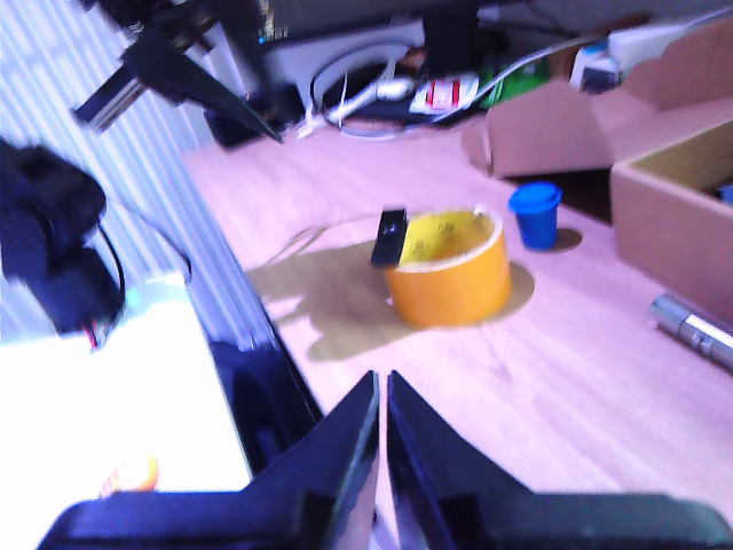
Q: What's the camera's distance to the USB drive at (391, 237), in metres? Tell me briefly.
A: 0.349 m.
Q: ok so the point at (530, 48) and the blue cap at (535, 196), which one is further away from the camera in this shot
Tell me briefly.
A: Probably the point at (530, 48).
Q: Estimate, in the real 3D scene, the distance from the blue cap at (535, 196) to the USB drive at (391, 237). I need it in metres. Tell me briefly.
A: Roughly 0.113 m.
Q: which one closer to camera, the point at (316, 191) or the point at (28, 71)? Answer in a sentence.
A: The closer one is the point at (316, 191).
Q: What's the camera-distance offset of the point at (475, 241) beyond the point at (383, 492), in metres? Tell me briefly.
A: 0.128 m more distance.
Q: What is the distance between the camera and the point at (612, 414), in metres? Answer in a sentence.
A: It's about 0.256 m away.
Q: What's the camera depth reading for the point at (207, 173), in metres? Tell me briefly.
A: 0.848 m, roughly.
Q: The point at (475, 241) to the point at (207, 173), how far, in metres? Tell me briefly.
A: Around 0.596 m.
